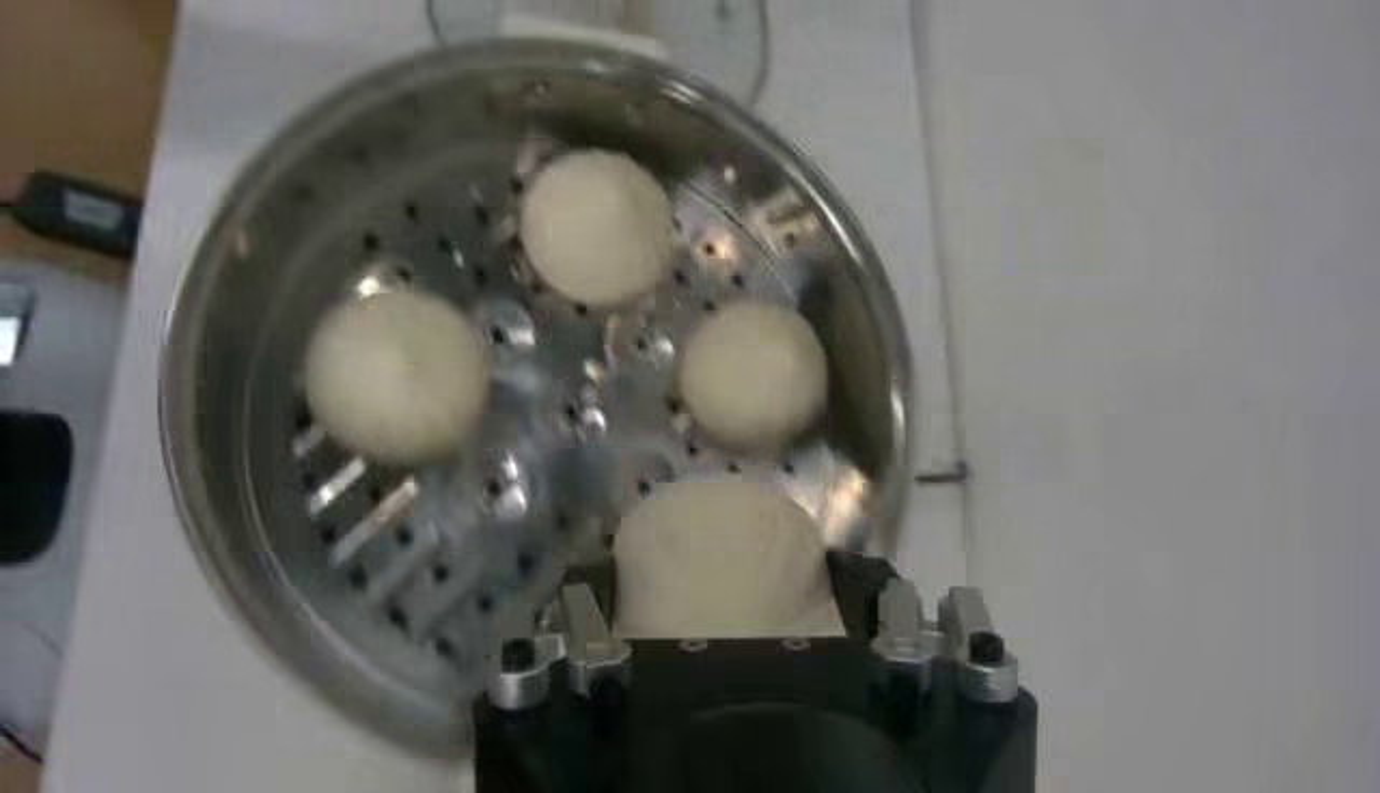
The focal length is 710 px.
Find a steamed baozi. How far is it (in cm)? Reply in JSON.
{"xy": [600, 225], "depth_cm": 33.6}
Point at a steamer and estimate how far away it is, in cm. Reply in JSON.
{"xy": [259, 259], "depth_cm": 29.0}
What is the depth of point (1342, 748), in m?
0.450
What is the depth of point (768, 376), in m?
0.339
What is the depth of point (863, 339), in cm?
34.5
